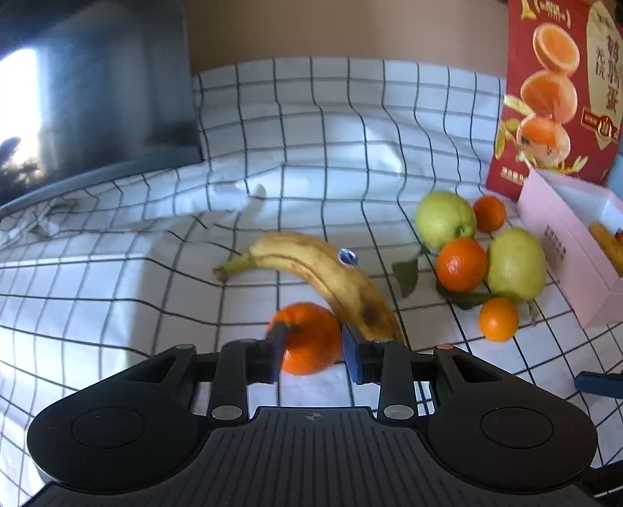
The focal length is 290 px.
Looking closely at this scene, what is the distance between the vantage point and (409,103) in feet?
1.133

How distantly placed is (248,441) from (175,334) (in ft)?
0.565

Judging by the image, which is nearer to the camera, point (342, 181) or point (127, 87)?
point (127, 87)

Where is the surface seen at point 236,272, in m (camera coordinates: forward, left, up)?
(0.253, 0.067, -0.015)

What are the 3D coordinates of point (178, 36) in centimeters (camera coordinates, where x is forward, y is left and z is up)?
(17.1, 11.1, 18.3)

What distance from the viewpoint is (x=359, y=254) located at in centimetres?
27.5

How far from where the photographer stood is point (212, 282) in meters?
0.242

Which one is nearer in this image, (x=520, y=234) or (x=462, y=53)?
(x=520, y=234)

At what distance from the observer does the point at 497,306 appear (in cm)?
18.3

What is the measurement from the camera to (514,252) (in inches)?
7.58

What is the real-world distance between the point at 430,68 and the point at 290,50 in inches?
7.33

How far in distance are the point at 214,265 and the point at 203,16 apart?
31.1 cm

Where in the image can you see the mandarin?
(310, 337)

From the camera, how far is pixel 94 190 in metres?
0.312

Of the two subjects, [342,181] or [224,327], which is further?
[342,181]

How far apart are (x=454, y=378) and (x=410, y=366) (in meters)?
0.015

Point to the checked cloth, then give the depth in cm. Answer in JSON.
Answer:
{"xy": [117, 312], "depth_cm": 18.2}

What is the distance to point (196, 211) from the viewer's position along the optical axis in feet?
0.949

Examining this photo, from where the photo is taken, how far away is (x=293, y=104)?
31.5 cm

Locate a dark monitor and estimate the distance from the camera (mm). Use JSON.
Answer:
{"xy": [97, 98], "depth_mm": 193}
